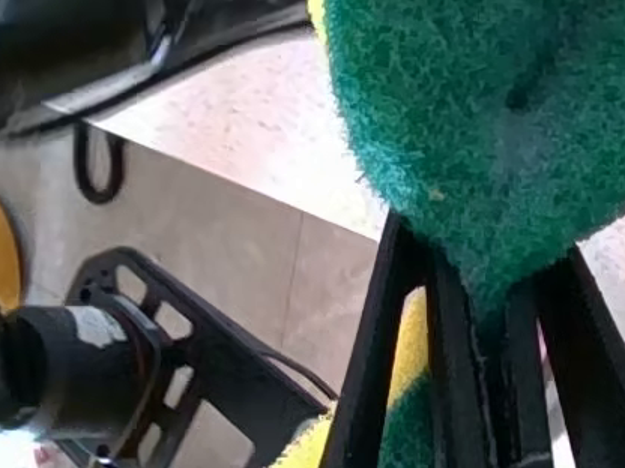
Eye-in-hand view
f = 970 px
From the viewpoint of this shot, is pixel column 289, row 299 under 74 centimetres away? no
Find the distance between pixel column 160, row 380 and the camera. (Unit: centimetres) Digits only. 65
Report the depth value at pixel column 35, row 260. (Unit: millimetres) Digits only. 2380
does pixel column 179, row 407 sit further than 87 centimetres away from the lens no
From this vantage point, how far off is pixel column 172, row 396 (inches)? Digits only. 26
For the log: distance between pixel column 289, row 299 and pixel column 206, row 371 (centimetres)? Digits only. 118
